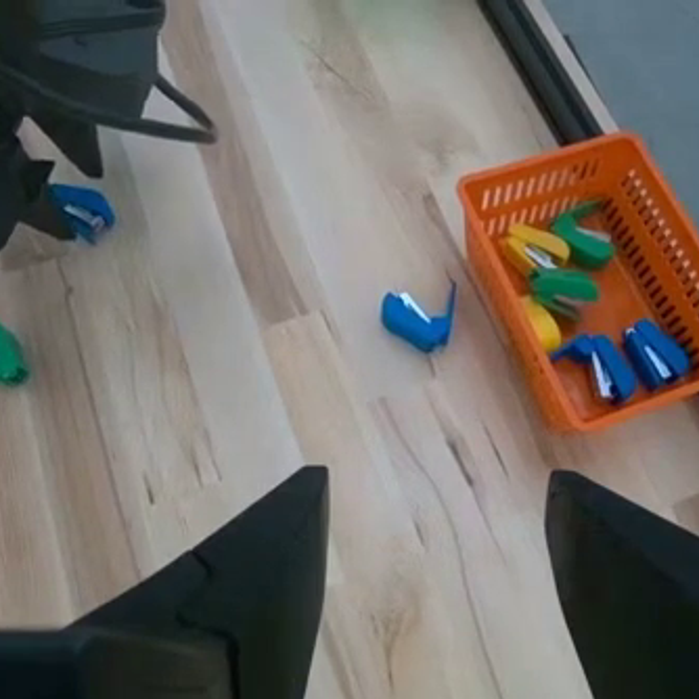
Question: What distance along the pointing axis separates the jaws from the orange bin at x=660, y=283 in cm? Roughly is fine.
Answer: 29 cm

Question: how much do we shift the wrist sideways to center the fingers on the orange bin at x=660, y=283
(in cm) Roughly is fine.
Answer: right by 15 cm

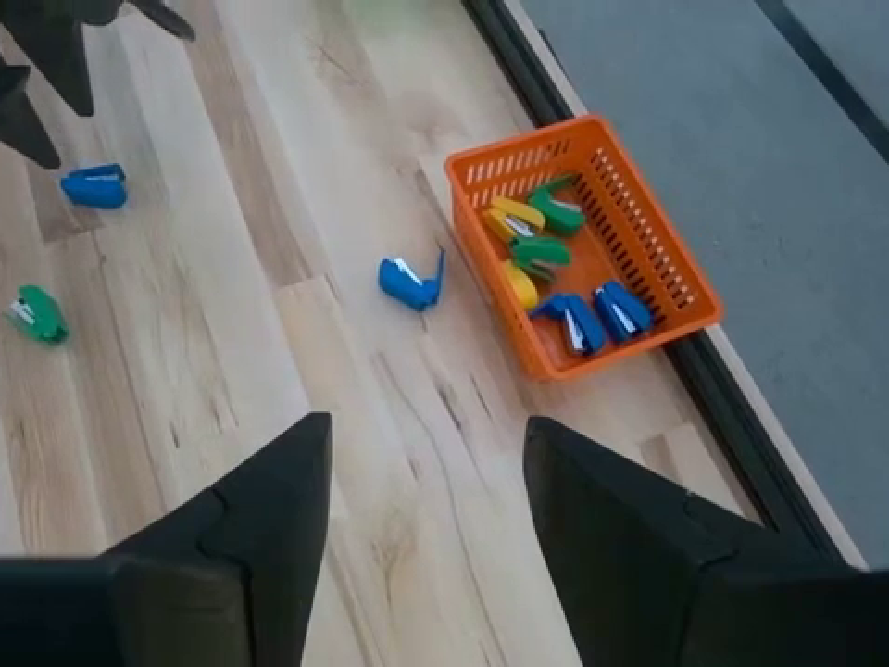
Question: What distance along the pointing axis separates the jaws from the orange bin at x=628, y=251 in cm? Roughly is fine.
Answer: 29 cm

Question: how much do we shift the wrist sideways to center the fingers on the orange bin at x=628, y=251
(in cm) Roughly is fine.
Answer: right by 16 cm

